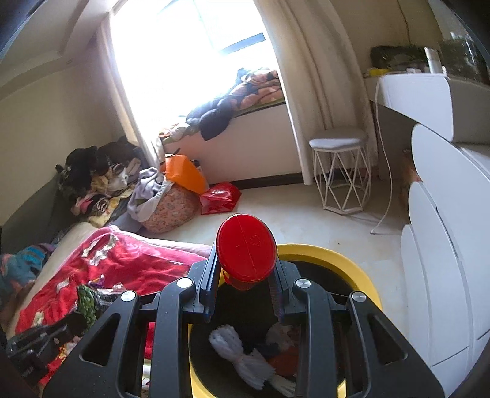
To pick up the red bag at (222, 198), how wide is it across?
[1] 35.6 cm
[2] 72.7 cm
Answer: [1] 35.6 cm
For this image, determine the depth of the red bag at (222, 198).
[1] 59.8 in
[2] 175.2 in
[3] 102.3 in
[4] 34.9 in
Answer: [1] 59.8 in
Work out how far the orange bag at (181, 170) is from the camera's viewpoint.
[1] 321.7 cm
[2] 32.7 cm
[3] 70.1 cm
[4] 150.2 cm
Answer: [4] 150.2 cm
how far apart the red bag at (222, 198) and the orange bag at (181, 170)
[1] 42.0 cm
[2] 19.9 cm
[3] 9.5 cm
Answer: [1] 42.0 cm
